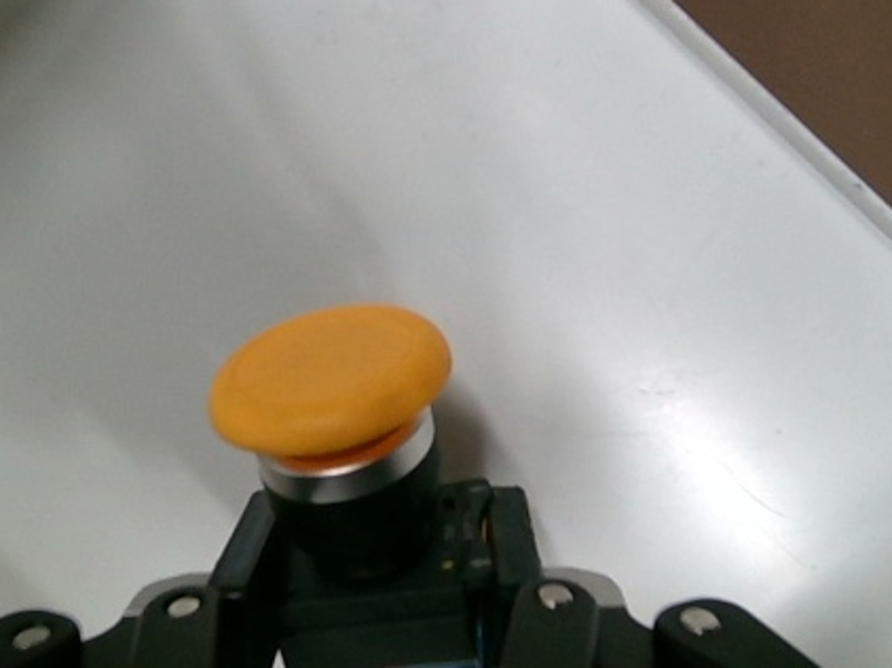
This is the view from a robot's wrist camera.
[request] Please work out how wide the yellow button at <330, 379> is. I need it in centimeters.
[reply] 4.0 cm
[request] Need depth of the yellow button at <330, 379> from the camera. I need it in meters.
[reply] 0.131 m
